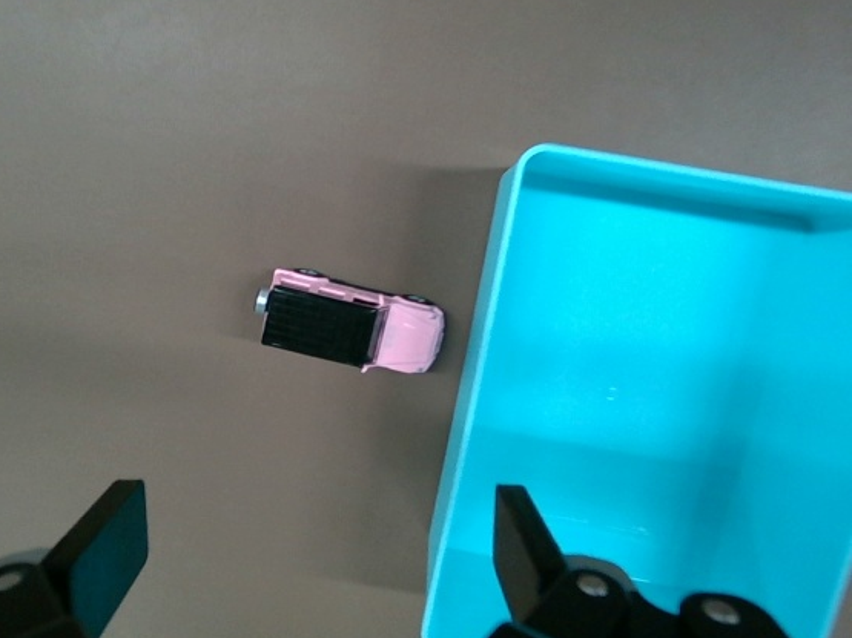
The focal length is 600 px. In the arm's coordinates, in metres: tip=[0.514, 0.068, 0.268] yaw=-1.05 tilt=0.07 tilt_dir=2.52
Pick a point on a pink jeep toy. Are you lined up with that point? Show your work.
Pink jeep toy: pixel (349, 324)
Spot straight below the gripper: (365, 320)
Gap right in the picture ≈ -0.012 m
Gap up in the picture ≈ -0.002 m
Picture right, in the arm's axes = (cos(yaw), sin(yaw)) = (cos(-1.05), sin(-1.05)) = (0.498, -0.867)
Picture up, in the arm's axes = (-sin(yaw), cos(yaw)) = (0.867, 0.498)
Move = gap right × picture right + gap up × picture up = -0.012 × (0.498, -0.867) + (-0.002) × (0.867, 0.498) = (-0.008, 0.009) m
New position = tip + move = (0.514, 0.068) + (-0.008, 0.009) = (0.506, 0.077) m
Distance to move = √((-0.008)² + 0.009²) = 0.012 m
Lined up (within 0.02 m)? 0.012 < 0.02, so yes
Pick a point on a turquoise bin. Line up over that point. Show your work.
Turquoise bin: pixel (668, 355)
Spot straight below the gripper: (365, 320)
Gap right in the picture ≈ 0.215 m
Gap up in the picture ≈ -0.035 m
Picture right, in the arm's axes = (cos(yaw), sin(yaw)) = (cos(-1.05), sin(-1.05)) = (0.498, -0.867)
Picture up, in the arm's axes = (-sin(yaw), cos(yaw)) = (0.867, 0.498)
Move = gap right × picture right + gap up × picture up = 0.215 × (0.498, -0.867) + (-0.035) × (0.867, 0.498) = (0.077, -0.204) m
New position = tip + move = (0.514, 0.068) + (0.077, -0.204) = (0.591, -0.136) m
Distance to move = √(0.077² + (-0.204)²) = 0.218 m
Lined up to begin with (within 0.02 m)? 0.218 ≥ 0.02, so no
